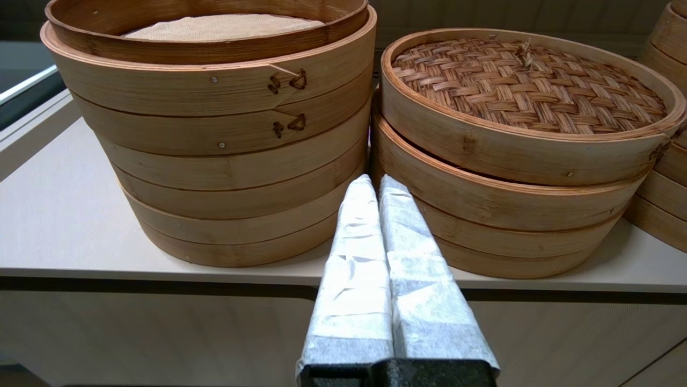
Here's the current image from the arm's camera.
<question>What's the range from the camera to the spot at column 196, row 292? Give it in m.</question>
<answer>0.35 meters</answer>
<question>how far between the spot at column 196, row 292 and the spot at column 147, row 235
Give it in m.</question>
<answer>0.08 meters</answer>
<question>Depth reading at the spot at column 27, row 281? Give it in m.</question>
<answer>0.35 meters</answer>
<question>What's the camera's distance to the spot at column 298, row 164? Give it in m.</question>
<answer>0.28 meters</answer>
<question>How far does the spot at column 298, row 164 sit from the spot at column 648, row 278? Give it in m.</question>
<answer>0.36 meters</answer>
